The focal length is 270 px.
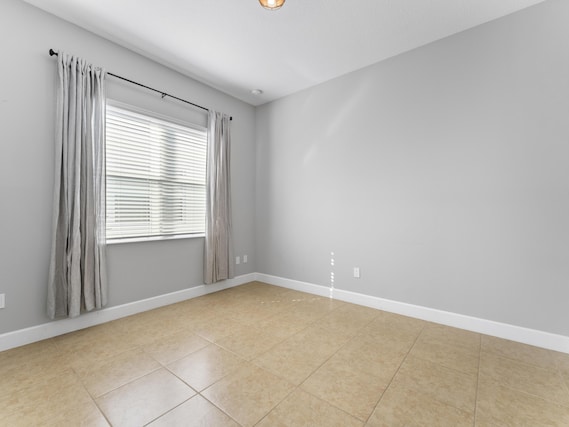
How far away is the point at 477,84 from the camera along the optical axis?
2.58m

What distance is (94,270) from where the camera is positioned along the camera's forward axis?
8.20ft

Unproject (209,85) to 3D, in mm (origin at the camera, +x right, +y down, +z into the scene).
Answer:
(-1040, -1761, 3640)

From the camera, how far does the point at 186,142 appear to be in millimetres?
3415

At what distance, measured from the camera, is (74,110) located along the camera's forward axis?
2.36m

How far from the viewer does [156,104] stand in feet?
10.1

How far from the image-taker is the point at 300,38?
2717mm

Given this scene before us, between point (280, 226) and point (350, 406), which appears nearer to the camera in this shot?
point (350, 406)

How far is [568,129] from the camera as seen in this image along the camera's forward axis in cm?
224

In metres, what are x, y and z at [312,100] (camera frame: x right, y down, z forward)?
(0.38, -1.57, 3.74)

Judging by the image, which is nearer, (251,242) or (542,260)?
(542,260)

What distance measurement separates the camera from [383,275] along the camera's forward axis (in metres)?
3.12

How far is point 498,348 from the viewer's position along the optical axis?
7.41 feet

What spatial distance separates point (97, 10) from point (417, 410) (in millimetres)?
3822

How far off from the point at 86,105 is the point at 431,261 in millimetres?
3715

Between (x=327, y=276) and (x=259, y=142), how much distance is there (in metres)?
2.34

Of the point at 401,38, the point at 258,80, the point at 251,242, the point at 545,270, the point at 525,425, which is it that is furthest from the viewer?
the point at 251,242

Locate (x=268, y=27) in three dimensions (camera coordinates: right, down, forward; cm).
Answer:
(-16, -177, 254)

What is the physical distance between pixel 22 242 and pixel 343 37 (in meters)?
3.48

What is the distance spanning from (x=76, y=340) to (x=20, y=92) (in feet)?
7.08

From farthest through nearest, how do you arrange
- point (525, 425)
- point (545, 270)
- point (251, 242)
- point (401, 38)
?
point (251, 242) > point (401, 38) > point (545, 270) > point (525, 425)

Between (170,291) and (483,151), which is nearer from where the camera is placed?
(483,151)

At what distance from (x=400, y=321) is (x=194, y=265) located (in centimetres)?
250
